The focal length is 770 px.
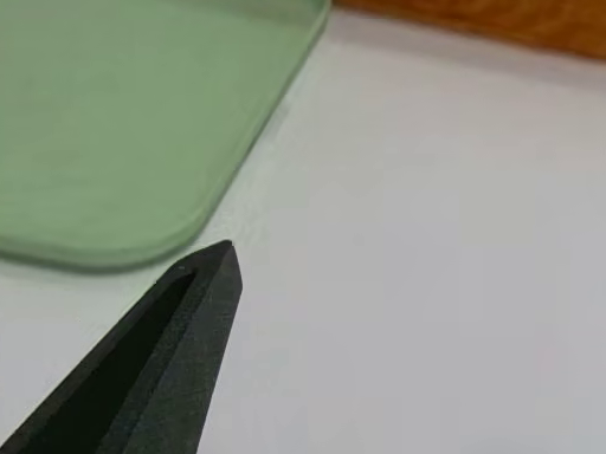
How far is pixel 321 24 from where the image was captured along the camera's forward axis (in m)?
0.432

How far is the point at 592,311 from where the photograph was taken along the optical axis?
26.6cm

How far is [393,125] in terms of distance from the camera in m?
0.361

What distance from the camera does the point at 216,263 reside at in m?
0.116

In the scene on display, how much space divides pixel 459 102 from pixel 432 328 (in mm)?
164

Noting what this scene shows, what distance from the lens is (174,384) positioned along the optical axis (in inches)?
3.82

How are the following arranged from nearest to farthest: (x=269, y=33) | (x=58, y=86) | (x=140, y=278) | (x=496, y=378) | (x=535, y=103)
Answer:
(x=496, y=378), (x=140, y=278), (x=58, y=86), (x=535, y=103), (x=269, y=33)

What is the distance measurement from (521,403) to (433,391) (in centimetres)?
2.8

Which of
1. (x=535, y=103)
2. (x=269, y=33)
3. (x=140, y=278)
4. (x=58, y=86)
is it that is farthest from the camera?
(x=269, y=33)

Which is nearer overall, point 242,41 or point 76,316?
point 76,316

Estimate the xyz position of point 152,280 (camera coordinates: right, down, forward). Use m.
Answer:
(-0.049, 0.019, 0.272)

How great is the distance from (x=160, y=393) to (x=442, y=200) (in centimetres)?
23.7

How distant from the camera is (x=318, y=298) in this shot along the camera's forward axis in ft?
0.876

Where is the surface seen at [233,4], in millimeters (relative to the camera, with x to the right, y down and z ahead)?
(-35, -120, 445)

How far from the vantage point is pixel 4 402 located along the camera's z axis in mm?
230

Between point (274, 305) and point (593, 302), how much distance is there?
11.6 centimetres

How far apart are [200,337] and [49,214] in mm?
202

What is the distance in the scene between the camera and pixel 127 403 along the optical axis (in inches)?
3.46

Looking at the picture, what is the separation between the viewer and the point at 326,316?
261 millimetres

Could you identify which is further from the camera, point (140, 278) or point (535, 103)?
point (535, 103)

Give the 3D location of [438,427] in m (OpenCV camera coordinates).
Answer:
(0.040, 0.060, 0.223)

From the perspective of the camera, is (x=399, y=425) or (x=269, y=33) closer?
(x=399, y=425)

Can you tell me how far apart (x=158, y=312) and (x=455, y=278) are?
18.8cm
